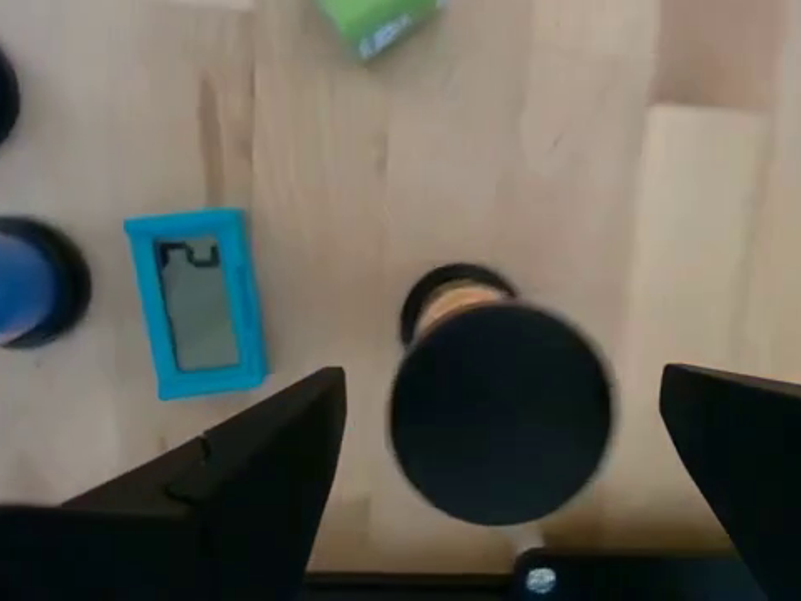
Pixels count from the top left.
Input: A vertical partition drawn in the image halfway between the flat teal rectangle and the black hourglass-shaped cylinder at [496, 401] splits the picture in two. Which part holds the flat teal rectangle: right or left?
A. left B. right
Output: A
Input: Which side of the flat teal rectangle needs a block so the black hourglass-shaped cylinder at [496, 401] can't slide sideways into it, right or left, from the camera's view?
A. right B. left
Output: A
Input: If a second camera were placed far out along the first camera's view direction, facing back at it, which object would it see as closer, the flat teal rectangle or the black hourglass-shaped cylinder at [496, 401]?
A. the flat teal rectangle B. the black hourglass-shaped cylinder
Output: A
